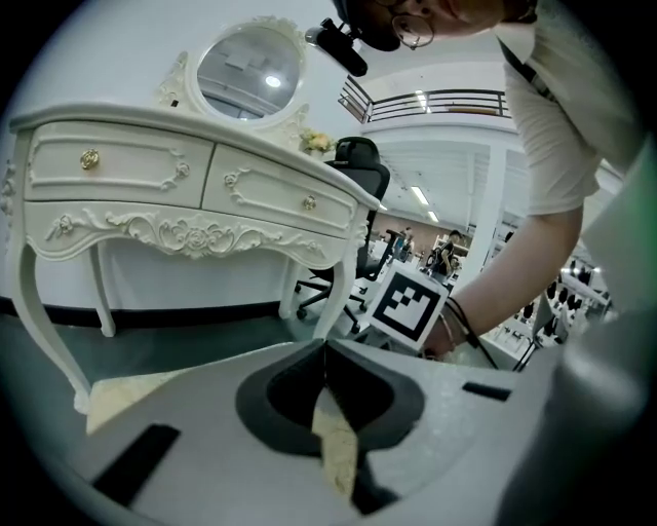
Prompt: Which is nearest the camera out of the spot at pixel column 344, row 151 and the spot at pixel column 419, row 187?
(A) the spot at pixel column 419, row 187 (B) the spot at pixel column 344, row 151
Response: (B)

Prompt: How far does the spot at pixel column 345, row 225 lie from the point of view of this shot?
(A) 27.0 inches (B) 16.4 inches (C) 44.5 inches (D) 9.9 inches
Response: (B)

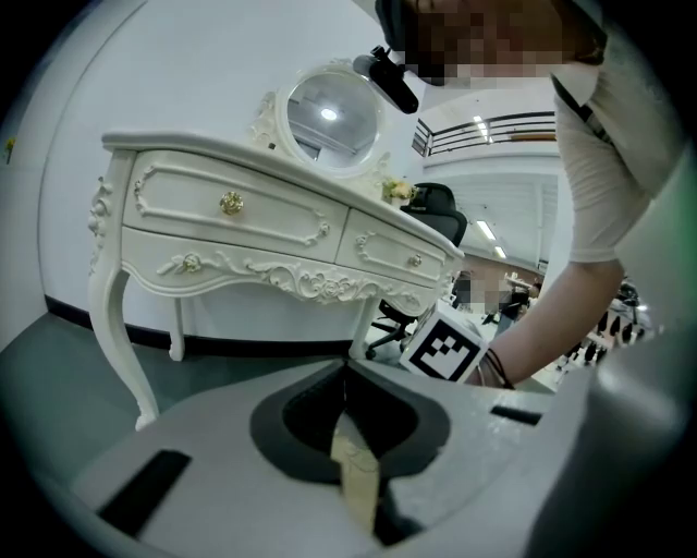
Prompt: Which is nearest the camera out of the spot at pixel column 268, row 323 and the spot at pixel column 431, row 134?
(A) the spot at pixel column 431, row 134 (B) the spot at pixel column 268, row 323
Response: (B)

Prompt: How far does the spot at pixel column 429, row 166 lie from the point of view of this shot?
(A) 217.3 inches (B) 47.0 inches (C) 21.9 inches (D) 101.1 inches
Response: (D)

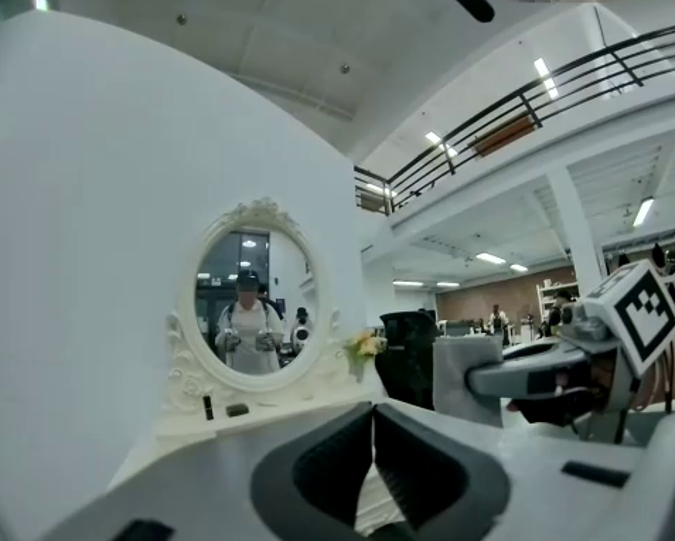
Prompt: Which is nearest the camera out of the spot at pixel column 385, row 123 and the spot at pixel column 222, row 245?
(A) the spot at pixel column 385, row 123 (B) the spot at pixel column 222, row 245
Response: (B)

Prompt: How far does the spot at pixel column 372, row 145 lie from the point of view of this shot?
(A) 157.4 inches (B) 330.5 inches (C) 694.2 inches (D) 1457.9 inches
Response: (A)

